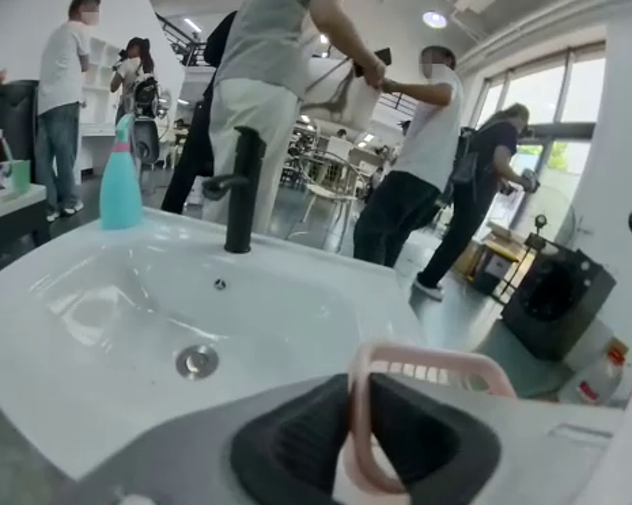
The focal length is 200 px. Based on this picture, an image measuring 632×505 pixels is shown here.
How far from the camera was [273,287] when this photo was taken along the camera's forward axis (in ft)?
0.917

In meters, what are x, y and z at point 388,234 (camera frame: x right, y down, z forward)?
(0.362, -0.098, 0.996)

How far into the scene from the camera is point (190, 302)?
9.60 inches

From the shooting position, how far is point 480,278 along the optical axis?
181.5cm

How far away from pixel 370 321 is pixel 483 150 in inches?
55.86

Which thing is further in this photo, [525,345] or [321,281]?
[525,345]

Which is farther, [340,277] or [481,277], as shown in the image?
[481,277]

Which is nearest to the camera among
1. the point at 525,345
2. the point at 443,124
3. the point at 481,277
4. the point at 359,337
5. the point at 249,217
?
the point at 359,337

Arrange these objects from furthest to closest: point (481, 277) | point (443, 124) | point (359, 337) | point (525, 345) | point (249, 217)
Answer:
point (481, 277) > point (525, 345) > point (443, 124) > point (249, 217) > point (359, 337)

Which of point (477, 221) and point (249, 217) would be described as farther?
point (477, 221)

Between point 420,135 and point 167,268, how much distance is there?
106.3cm

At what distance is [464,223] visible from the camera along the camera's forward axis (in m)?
1.191

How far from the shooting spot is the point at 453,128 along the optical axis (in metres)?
0.772

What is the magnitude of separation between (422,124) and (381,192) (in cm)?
39.4

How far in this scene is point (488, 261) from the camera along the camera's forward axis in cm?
174.9

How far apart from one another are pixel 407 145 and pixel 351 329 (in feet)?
3.196

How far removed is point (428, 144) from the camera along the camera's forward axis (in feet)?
2.671

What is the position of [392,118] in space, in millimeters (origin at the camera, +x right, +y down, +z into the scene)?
(1799, -3455, 4537)

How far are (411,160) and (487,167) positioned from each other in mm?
649

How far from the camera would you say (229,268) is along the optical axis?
289mm

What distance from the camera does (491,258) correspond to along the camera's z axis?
1724 millimetres

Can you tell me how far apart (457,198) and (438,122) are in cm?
62.1

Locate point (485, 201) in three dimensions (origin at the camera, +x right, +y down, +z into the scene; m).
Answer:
(1.093, -0.366, 1.061)
